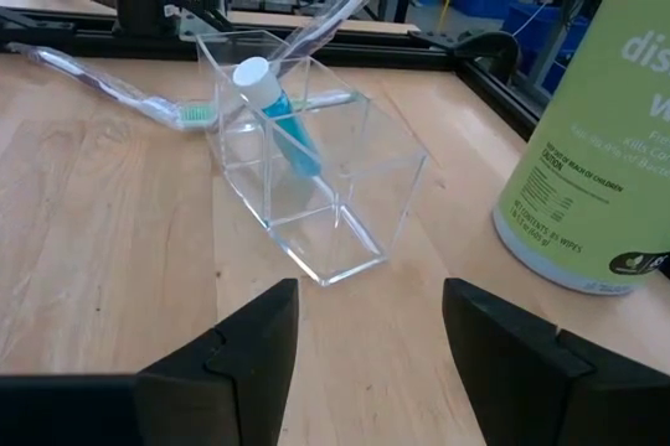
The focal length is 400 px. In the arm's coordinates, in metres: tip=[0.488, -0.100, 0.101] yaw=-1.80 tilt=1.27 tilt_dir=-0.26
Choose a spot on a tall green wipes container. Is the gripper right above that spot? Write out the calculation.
Tall green wipes container: at (616, 190)
Where the gripper would land: (330, 445)
Offset right in the picture ≈ 0.137 m
Offset up in the picture ≈ 0.098 m
Picture right, in the arm's axes = (cos(yaw), sin(yaw)) = (cos(-1.80), sin(-1.80)) = (-0.227, -0.974)
Picture up, in the arm's axes = (-sin(yaw), cos(yaw)) = (0.974, -0.227)
Move = offset right · picture right + offset up · picture up = 0.137 · (-0.227, -0.974) + 0.098 · (0.974, -0.227) = (0.064, -0.156) m
New position = tip + move = (0.488, -0.100) + (0.064, -0.156) = (0.552, -0.256) m
Length of the move = √(0.064² + (-0.156)²) = 0.169 m
Lined up (within 0.02 m)? 0.169 ≥ 0.02, so no
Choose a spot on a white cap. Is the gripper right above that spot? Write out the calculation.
White cap: at (257, 82)
Where the gripper would land: (330, 445)
Offset right in the picture ≈ -0.055 m
Offset up in the picture ≈ 0.160 m
Picture right, in the arm's axes = (cos(yaw), sin(yaw)) = (cos(-1.80), sin(-1.80)) = (-0.227, -0.974)
Picture up, in the arm's axes = (-sin(yaw), cos(yaw)) = (0.974, -0.227)
Move = offset right · picture right + offset up · picture up = -0.055 · (-0.227, -0.974) + 0.160 · (0.974, -0.227) = (0.168, 0.017) m
New position = tip + move = (0.488, -0.100) + (0.168, 0.017) = (0.656, -0.083) m
Length of the move = √(0.168² + 0.017²) = 0.169 m
Lined up (within 0.02 m)? 0.169 ≥ 0.02, so no
